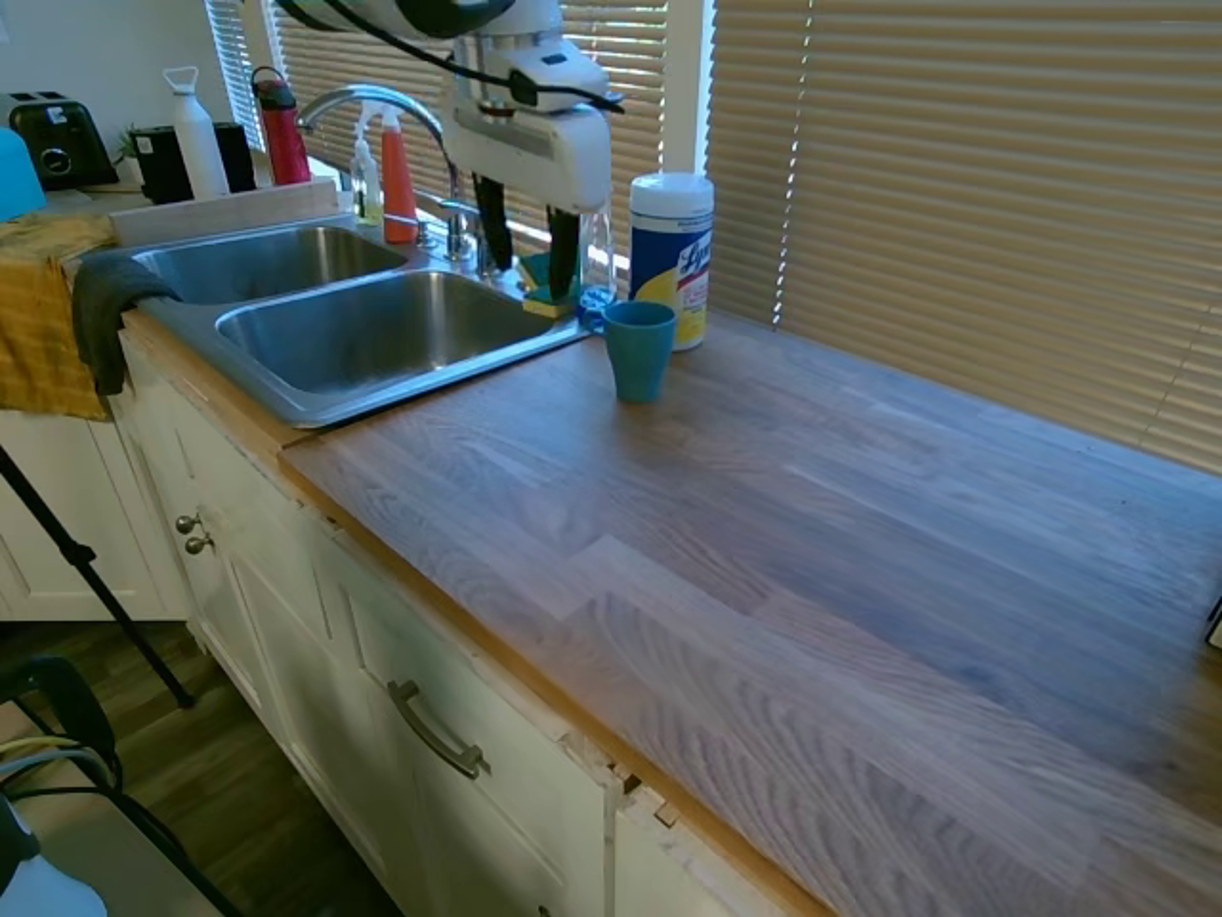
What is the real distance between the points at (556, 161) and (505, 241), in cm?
15.4
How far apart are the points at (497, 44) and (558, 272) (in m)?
0.18
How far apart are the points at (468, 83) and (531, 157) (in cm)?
7.2
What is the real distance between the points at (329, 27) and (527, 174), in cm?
17.7
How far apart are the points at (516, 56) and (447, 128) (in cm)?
15.3
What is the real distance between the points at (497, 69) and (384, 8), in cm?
10.0
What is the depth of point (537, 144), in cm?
60.5
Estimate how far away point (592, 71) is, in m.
0.56
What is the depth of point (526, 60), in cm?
55.7
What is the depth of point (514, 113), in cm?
60.2
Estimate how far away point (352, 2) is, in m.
0.50
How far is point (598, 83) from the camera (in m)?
0.57
